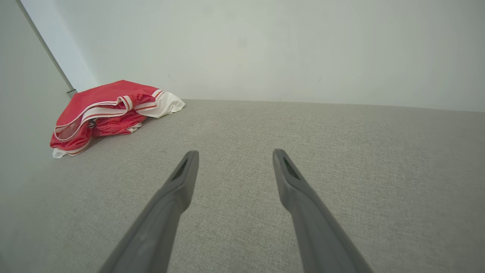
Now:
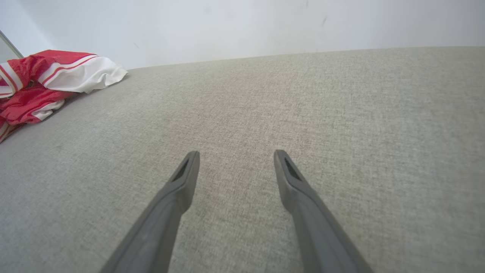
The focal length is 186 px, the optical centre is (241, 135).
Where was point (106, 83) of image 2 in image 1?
[171, 111]
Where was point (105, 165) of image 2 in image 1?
[208, 160]
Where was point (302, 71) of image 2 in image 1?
[308, 118]
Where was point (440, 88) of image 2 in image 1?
[375, 133]
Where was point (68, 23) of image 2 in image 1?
[117, 56]
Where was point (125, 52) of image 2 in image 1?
[163, 84]
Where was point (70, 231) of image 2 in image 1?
[203, 188]
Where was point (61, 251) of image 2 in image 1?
[202, 196]
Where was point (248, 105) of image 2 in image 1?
[281, 135]
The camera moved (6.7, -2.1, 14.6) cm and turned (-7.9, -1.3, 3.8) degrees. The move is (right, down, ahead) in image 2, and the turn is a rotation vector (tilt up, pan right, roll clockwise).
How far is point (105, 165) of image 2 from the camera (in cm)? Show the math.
Match in image 1: (208, 160)
Lens distortion: small
With the camera's turn undone = (208, 160) rotated by (7.9, 1.3, -3.8) degrees = (213, 136)
Disparity in x = 213 - 105 = 108 px
Pixels from centre = 213 - 241 = -28 px
Depth = (focal length × move right - pixels from centre × move ahead) / disparity = (186 × 6.7 - (-28) × 14.6) / 108 = (1246.2 - (-408.8)) / 108 = 1655 / 108 = 15.3 cm
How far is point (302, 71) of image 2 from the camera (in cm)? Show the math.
Match in image 1: (308, 118)
Lens distortion: small
With the camera's turn undone = (308, 118) rotated by (7.9, 1.3, -3.8) degrees = (312, 87)
Disparity in y = 87 - 71 = 16 px
Pixels from centre = 87 - 135 = -48 px
Depth = (focal length × move down - pixels from centre × move ahead) / disparity = (186 × (-2.1) - (-48) × 14.6) / 16 = (-390.6 - (-700.8)) / 16 = 310.2 / 16 = 19.4 cm
